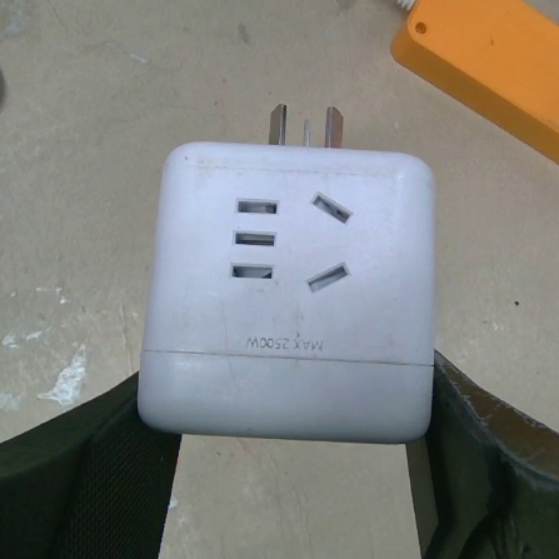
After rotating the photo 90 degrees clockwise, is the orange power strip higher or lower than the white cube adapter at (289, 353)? Lower
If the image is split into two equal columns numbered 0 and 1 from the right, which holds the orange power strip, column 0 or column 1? Column 0
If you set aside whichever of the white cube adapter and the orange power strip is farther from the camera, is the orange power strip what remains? No
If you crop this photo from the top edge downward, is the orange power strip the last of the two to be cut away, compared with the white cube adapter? No
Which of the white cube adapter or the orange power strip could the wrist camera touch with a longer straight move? The orange power strip
